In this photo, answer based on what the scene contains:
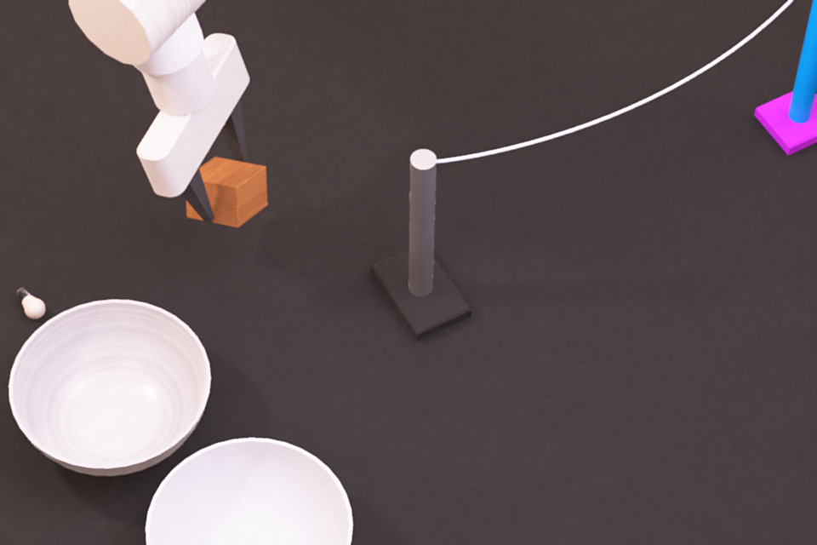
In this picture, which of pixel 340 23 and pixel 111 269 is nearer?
pixel 111 269

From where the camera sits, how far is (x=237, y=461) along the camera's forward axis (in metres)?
2.081

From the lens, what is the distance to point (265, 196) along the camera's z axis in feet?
7.228

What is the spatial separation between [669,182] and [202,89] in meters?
0.521

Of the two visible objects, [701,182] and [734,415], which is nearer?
[734,415]

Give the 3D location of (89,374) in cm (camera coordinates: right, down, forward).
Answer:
(-29.9, 9.5, 217.0)

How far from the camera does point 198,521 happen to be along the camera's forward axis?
207.5 centimetres

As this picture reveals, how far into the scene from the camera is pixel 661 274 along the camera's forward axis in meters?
2.256

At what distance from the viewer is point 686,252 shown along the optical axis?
2.272 m

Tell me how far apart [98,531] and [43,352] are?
17.8cm

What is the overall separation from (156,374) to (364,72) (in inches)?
16.86

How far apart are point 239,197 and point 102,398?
22.6cm

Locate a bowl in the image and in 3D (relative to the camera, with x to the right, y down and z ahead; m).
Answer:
(110,387), at (-0.279, 0.107, 2.169)

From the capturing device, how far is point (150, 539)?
2010 millimetres

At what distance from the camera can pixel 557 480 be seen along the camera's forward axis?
6.952 ft

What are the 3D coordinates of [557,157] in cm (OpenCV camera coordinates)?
(15.1, -11.7, 234.0)

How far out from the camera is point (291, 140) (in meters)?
2.350
